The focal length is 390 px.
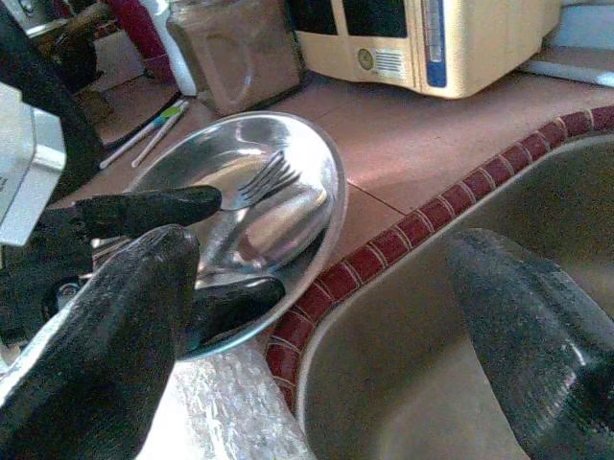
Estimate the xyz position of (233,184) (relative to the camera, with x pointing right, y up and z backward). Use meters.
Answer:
(-0.046, 0.026, -0.246)

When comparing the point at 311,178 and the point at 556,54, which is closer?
the point at 311,178

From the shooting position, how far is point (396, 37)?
0.973 feet

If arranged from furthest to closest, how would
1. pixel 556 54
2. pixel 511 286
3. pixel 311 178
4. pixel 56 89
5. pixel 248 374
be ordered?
1. pixel 56 89
2. pixel 556 54
3. pixel 311 178
4. pixel 248 374
5. pixel 511 286

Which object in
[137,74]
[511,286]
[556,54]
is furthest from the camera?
[137,74]

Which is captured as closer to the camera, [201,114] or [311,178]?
[311,178]

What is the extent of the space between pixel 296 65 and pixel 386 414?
0.352m

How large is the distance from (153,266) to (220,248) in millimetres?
153

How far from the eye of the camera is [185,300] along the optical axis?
9.0 cm

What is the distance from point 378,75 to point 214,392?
28.8cm

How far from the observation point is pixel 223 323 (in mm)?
173

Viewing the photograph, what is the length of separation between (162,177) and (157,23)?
334 mm

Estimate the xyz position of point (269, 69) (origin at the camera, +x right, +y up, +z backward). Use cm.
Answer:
(-3.8, 16.6, -40.7)

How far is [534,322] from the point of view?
0.214 feet

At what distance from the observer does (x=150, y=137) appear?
46.4 cm

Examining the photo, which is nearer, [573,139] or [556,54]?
[573,139]

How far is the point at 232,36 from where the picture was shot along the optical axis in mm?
378

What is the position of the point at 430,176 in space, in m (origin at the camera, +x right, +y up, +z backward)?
(0.085, 0.033, -0.262)

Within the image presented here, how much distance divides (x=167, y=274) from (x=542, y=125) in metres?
0.287

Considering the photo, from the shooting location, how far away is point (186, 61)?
43.4cm

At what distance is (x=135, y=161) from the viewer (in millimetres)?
416

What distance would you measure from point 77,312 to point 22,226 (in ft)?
0.289

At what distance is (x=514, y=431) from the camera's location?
0.070 m
